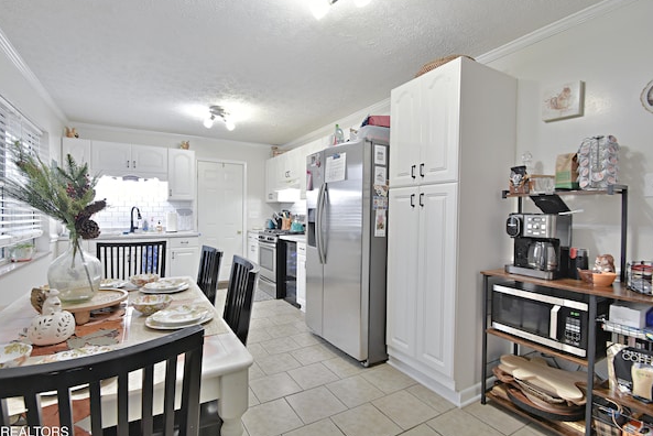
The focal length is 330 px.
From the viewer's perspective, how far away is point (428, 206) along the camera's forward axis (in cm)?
227

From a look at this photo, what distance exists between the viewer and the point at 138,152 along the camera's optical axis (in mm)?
4627

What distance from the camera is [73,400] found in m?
0.80

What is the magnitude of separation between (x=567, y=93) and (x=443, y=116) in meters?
0.80

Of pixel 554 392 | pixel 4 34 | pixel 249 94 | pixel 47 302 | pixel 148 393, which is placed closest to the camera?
pixel 148 393

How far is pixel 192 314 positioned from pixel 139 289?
788mm

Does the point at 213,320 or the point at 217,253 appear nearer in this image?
the point at 213,320

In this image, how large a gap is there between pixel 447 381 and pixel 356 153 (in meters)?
1.75

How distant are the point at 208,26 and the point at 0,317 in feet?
6.63

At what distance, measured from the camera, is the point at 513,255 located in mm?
2247

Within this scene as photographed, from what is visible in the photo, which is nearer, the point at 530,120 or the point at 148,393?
the point at 148,393

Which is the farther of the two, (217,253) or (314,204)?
(314,204)

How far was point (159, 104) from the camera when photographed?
3.73 meters

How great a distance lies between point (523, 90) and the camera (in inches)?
94.5

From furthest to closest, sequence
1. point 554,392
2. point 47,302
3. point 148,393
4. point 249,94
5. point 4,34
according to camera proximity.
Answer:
point 249,94, point 4,34, point 554,392, point 47,302, point 148,393

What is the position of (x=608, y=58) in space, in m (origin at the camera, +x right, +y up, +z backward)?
(1.69, 0.96, -2.00)

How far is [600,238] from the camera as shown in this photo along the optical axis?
6.66 ft

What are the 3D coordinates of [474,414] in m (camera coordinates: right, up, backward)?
(0.90, -1.21, -2.03)

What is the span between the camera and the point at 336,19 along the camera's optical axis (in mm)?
2152

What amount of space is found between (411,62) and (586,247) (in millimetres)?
1868

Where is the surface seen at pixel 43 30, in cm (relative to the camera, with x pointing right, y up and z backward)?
(-195, 129, -223)

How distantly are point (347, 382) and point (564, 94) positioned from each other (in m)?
2.45

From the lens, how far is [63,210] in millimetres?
1379
